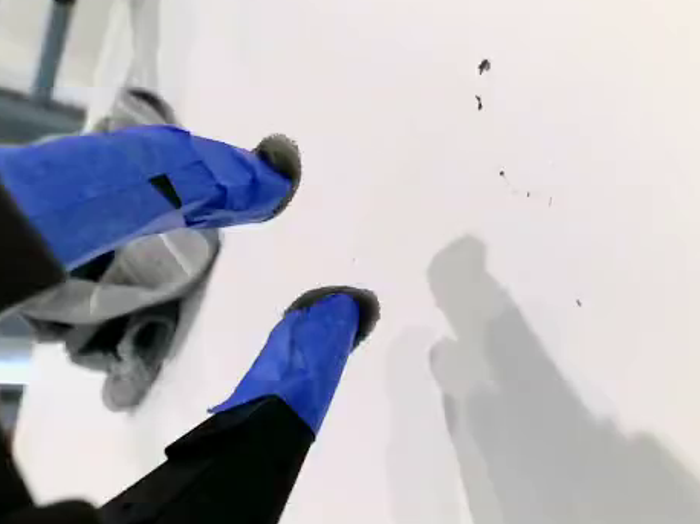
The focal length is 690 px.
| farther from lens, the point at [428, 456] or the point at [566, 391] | The point at [428, 456]. |
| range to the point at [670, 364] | 10.5 cm. |
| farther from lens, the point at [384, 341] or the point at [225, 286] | The point at [225, 286]. |
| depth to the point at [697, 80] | 10.6 cm. |
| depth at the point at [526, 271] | 13.4 cm. |
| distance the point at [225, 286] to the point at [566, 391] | 17.2 cm. |
